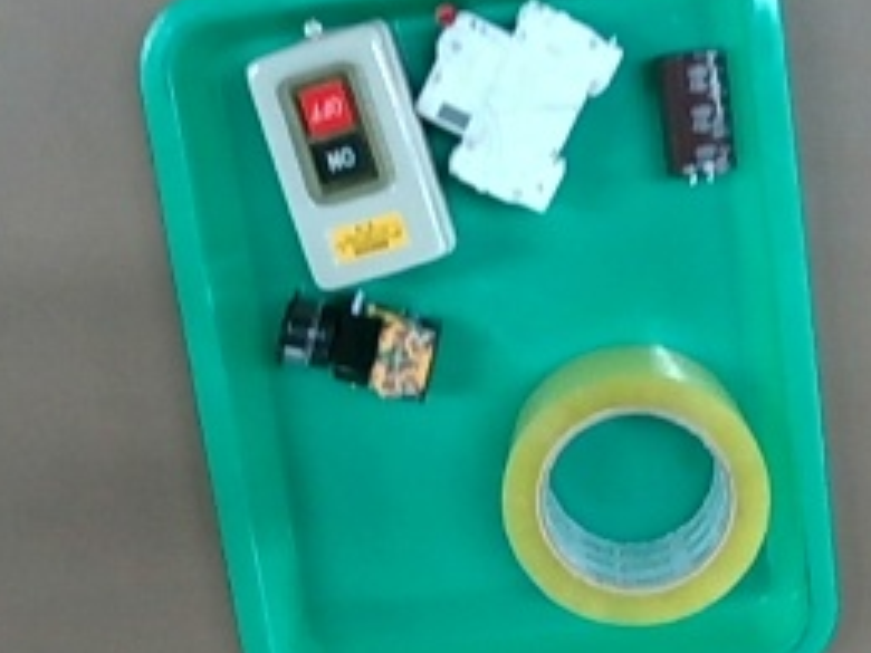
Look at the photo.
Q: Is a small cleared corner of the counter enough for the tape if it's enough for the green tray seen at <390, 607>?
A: yes
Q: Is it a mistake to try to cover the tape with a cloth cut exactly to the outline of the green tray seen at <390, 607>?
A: no
